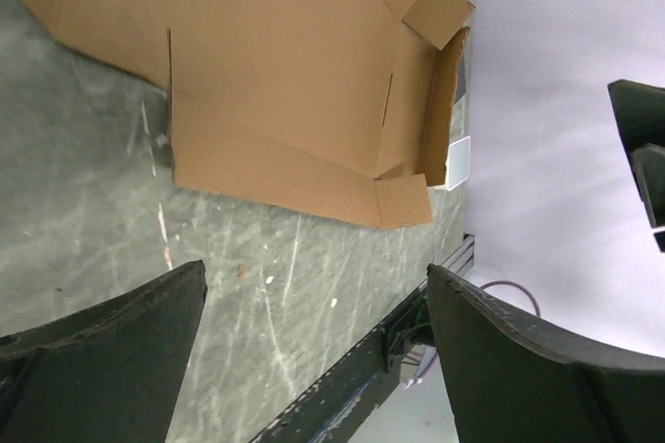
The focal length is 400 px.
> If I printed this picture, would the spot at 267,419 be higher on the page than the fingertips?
No.
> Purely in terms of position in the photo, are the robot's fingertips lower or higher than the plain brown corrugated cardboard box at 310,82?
Lower.
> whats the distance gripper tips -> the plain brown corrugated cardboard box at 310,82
Roughly 23.4 centimetres.
